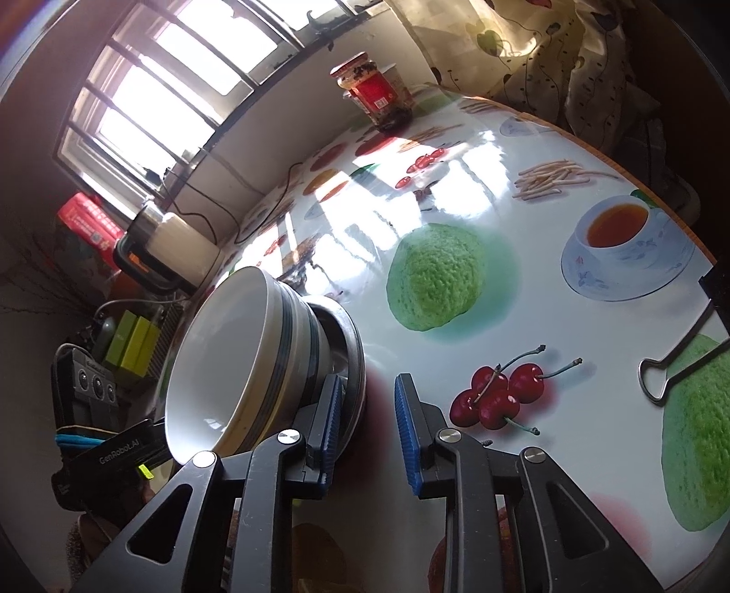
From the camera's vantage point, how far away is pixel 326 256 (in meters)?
0.279

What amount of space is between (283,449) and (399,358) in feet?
0.342

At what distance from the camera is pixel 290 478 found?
0.064m

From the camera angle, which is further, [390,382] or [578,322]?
[390,382]

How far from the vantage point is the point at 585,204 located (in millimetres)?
126

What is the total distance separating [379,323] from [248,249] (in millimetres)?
384

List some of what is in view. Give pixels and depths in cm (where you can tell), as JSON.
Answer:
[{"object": "kettle", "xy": [178, 247], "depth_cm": 49.9}, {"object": "black binder clip", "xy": [675, 365]}, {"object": "red-labelled jar", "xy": [379, 91], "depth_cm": 31.6}]

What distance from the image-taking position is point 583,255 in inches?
4.60

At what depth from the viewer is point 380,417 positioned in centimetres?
15.2

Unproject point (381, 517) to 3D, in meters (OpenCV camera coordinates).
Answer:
(0.008, 0.108, 0.117)

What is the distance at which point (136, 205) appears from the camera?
0.666 meters

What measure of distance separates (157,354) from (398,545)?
679 millimetres

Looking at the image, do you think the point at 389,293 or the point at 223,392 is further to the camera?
the point at 389,293

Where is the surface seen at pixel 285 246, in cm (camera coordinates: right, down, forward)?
(-10.8, -8.6, 36.5)

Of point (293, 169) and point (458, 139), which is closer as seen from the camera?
point (458, 139)

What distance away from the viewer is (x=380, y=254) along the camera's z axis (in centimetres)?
22.7

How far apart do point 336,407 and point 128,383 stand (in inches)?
32.39

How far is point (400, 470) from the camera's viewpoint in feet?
0.417
